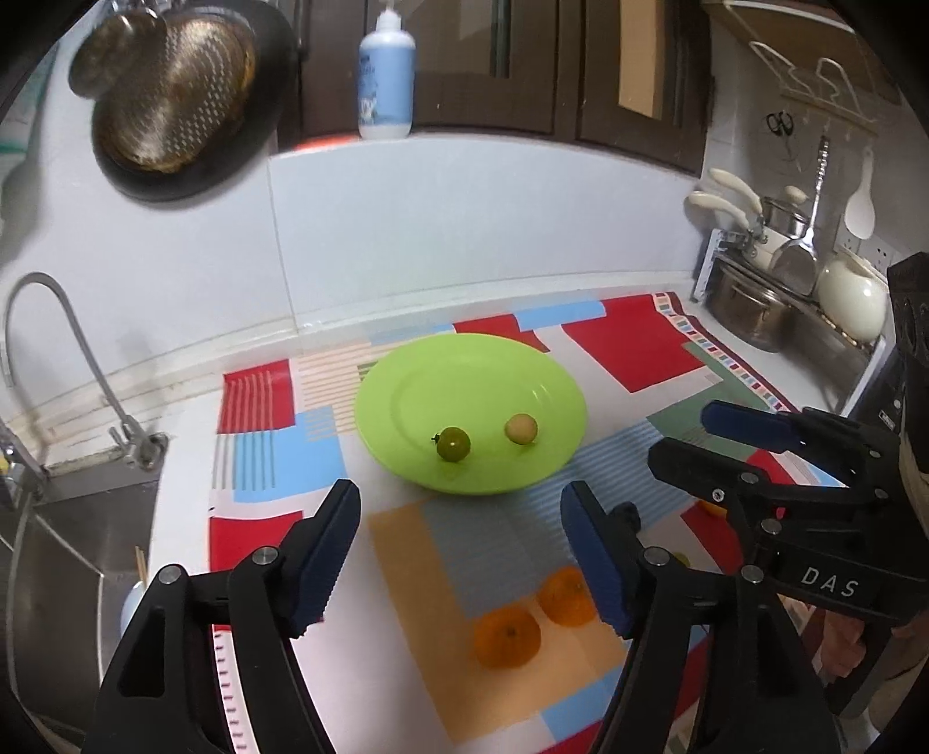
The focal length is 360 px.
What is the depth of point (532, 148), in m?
0.34
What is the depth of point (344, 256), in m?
0.35
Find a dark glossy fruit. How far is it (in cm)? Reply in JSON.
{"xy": [453, 443], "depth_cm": 28.3}
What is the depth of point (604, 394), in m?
0.37
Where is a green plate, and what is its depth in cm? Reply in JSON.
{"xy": [465, 380], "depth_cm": 37.6}
